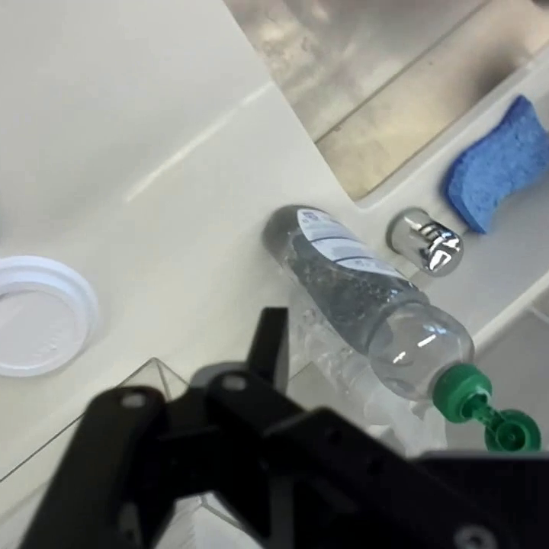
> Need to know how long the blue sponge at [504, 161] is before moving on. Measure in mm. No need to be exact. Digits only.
105
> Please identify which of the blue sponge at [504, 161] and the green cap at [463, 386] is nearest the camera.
green cap
